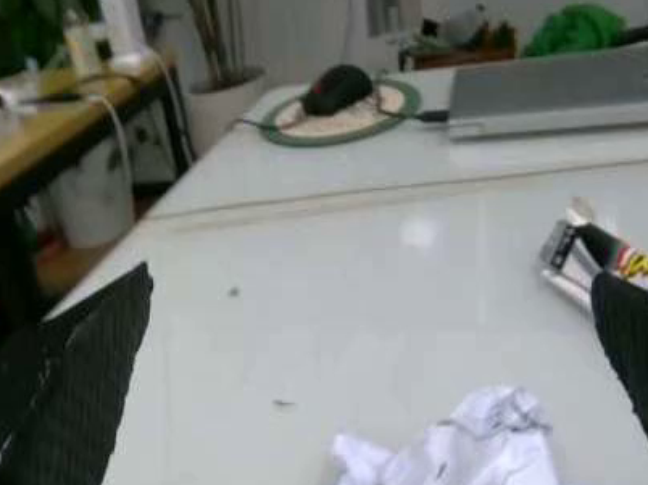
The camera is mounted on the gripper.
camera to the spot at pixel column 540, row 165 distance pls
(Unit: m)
0.470 m
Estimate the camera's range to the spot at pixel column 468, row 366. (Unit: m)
0.294 m
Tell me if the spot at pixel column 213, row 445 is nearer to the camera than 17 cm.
No
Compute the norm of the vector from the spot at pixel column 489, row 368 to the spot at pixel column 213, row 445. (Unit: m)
0.155 m
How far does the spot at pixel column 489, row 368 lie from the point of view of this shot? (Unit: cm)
29.0 cm
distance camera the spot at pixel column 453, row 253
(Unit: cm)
38.5 cm
